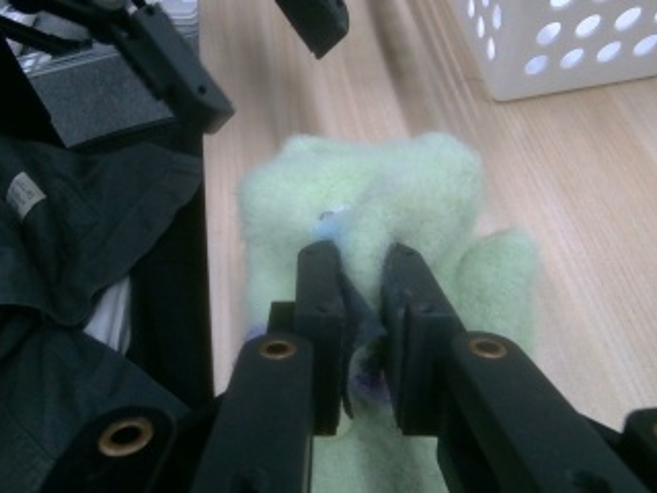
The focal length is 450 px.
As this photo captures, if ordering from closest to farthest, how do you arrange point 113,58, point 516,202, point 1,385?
1. point 516,202
2. point 1,385
3. point 113,58

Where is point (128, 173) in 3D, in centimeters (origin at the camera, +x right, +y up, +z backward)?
(-14.6, 5.3, -32.0)

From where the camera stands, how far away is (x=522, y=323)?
119 millimetres

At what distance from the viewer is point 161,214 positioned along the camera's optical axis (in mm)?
292

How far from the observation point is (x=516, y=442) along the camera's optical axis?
0.167 ft

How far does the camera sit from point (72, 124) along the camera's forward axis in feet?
3.697

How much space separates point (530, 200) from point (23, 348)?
0.881 ft

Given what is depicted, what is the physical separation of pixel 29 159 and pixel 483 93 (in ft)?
1.055

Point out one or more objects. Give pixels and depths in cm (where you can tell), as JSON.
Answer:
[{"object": "plush", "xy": [362, 185]}, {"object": "white perforated basket", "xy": [598, 40], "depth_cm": 18.1}]

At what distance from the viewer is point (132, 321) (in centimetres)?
26.2

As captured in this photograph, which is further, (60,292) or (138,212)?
(138,212)

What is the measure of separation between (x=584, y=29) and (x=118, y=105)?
1.202 m

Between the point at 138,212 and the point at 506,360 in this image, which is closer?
the point at 506,360

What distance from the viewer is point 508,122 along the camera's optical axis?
0.672 feet

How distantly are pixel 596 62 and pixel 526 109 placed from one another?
0.031m

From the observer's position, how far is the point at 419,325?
7.5 cm

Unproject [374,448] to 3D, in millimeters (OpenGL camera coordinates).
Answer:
(10, -46, -101)

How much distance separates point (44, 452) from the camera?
0.216 m
